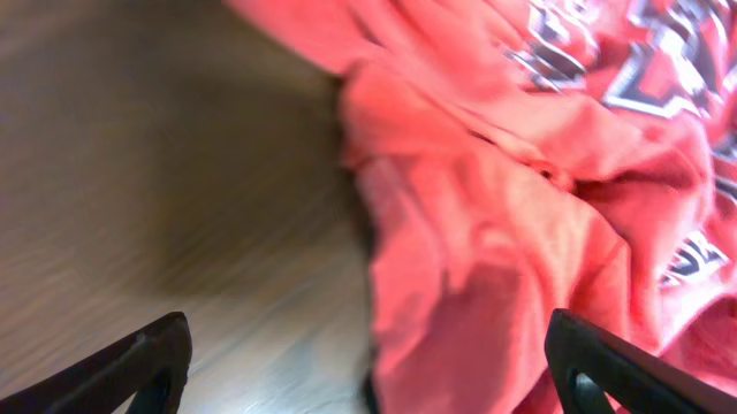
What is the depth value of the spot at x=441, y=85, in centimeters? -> 17.6 cm, roughly.
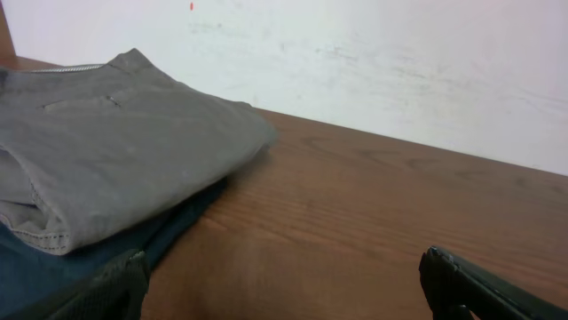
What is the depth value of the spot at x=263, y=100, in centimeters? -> 59.8 cm, roughly.
